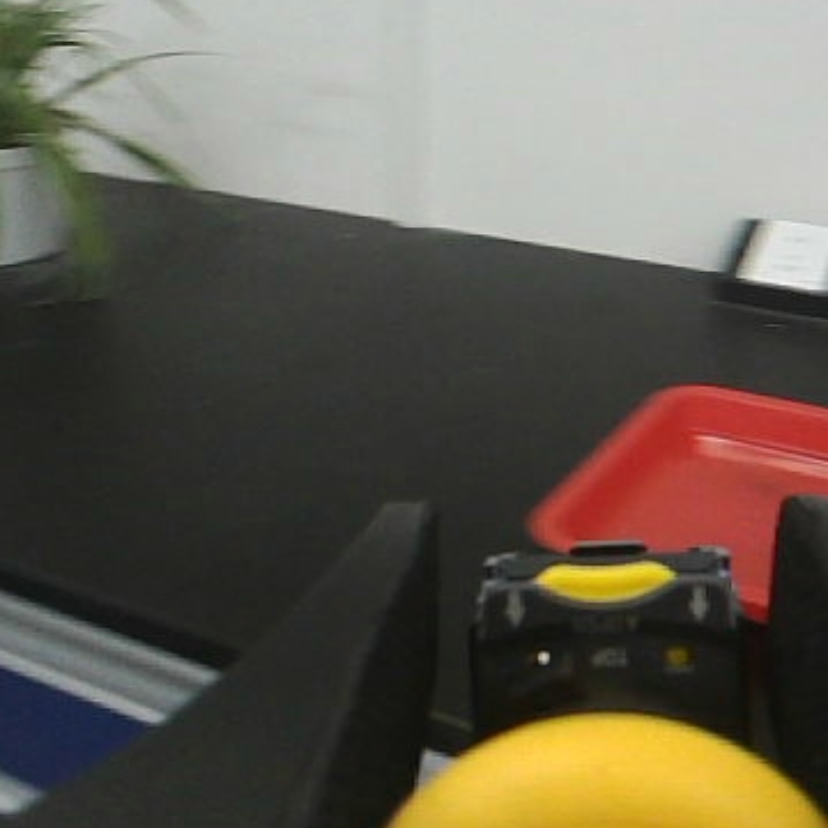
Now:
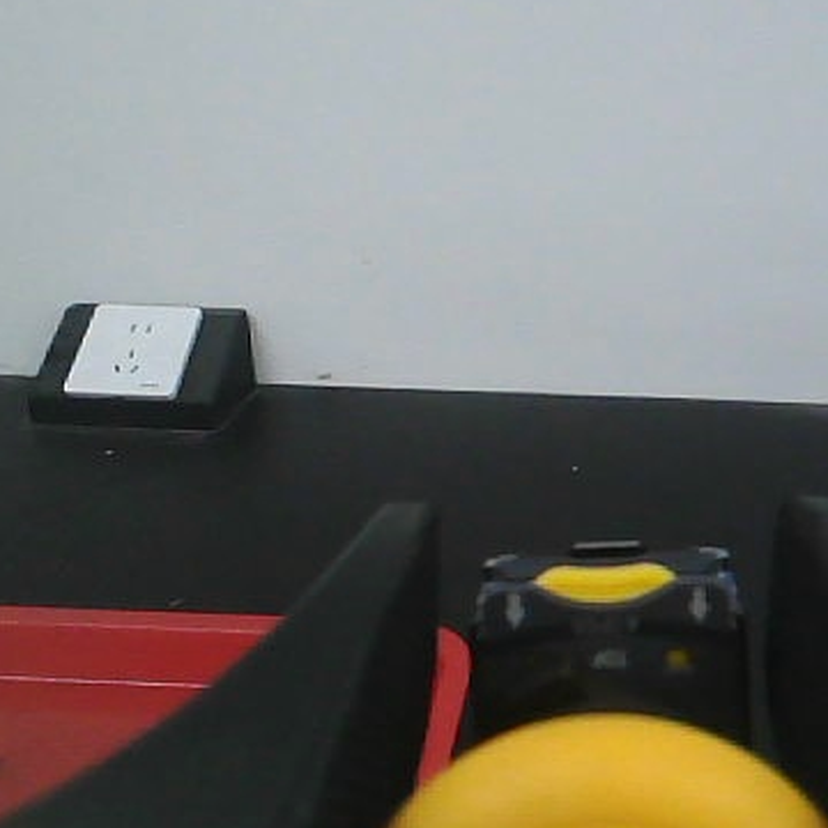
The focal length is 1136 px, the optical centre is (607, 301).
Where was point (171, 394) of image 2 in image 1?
[821, 290]
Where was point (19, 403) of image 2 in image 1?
[704, 287]
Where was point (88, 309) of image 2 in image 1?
[757, 222]
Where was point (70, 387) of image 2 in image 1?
[745, 276]
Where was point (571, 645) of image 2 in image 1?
moved
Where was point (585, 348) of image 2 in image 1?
out of view
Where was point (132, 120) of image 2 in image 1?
[819, 79]
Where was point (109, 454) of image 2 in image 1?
[776, 327]
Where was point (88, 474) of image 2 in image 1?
[766, 338]
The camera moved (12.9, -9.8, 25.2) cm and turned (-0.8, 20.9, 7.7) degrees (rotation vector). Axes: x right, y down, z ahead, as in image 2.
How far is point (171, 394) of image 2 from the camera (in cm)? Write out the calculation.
In image 1: (821, 290)
Lens distortion: small
With the camera's turn undone = (821, 290) rotated by (0.8, -20.9, -7.7) degrees = (399, 274)
Shift in x = 399 - 171 = 228 px
Pixels from centre = 399 - 607 = -208 px
Depth = (focal length · move right - pixels from centre · move ahead) / shift = (1136 · 12.9 - (-208) · 25.2) / 228 = (14654.4 - (-5241.6)) / 228 = 19896 / 228 = 87.3 cm
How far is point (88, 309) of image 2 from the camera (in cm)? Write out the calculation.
In image 1: (757, 222)
Lens distortion: small
With the camera's turn undone = (757, 222) rotated by (0.8, -20.9, -7.7) degrees = (324, 213)
Shift in x = 324 - 88 = 236 px
Pixels from centre = 324 - 607 = -283 px
Depth = (focal length · move right - pixels from centre · move ahead) / shift = (1136 · 12.9 - (-283) · 25.2) / 236 = (14654.4 - (-7131.6)) / 236 = 21786 / 236 = 92.3 cm
